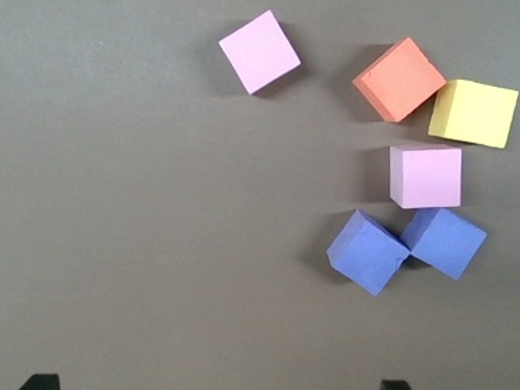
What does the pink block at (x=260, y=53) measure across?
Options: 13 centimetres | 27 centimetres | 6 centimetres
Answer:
6 centimetres
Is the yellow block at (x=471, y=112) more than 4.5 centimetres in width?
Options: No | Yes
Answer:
Yes
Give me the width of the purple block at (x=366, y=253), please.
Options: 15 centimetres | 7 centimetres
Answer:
7 centimetres
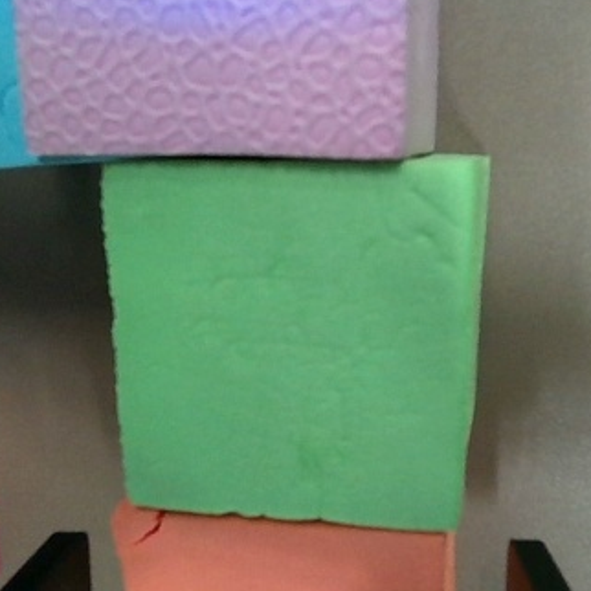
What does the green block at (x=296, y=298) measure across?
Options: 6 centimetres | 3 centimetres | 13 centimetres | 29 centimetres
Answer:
6 centimetres
